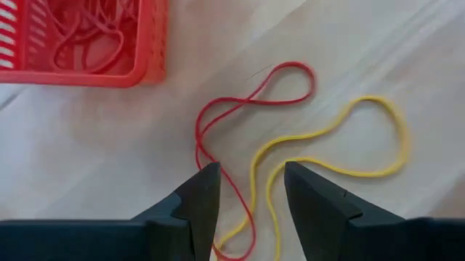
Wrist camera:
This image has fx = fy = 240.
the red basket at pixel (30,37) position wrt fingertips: left by 13 cm, up by 6 cm, forward by 5 cm
